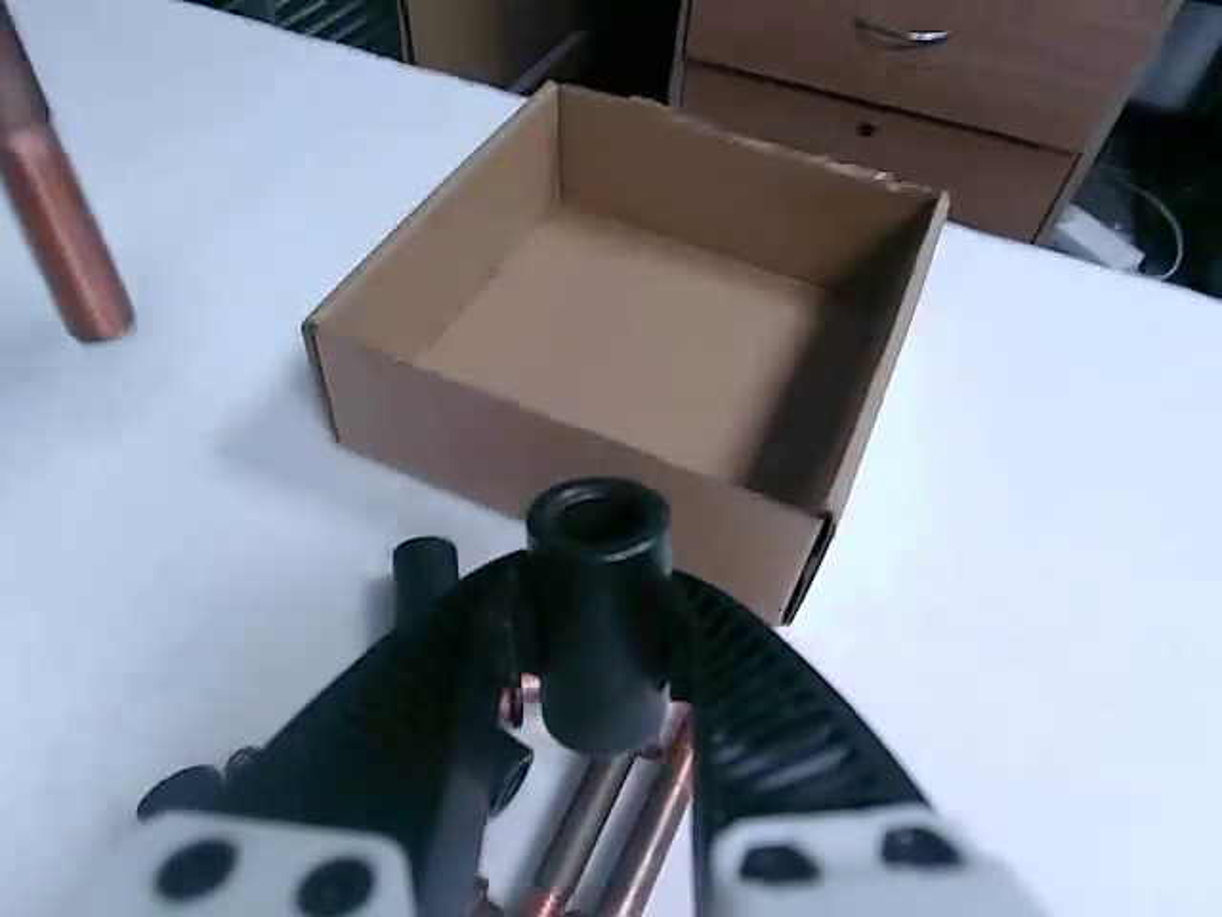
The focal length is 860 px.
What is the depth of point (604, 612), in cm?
12.2
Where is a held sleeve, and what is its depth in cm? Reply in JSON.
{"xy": [596, 669], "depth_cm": 12.7}
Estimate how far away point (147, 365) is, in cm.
28.4
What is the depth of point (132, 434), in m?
0.265
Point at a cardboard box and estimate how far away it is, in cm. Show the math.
Location: (537, 449)
Opposite edges: (402, 222), (874, 414)
Apparent size = sqrt((874 - 402)^2 + (414 - 222)^2) = 510 px
Physical size ≈ 15.7 cm
Depth = focal length * physical size / apparent size = 860 * 15.7 / 510 = 26.5 cm
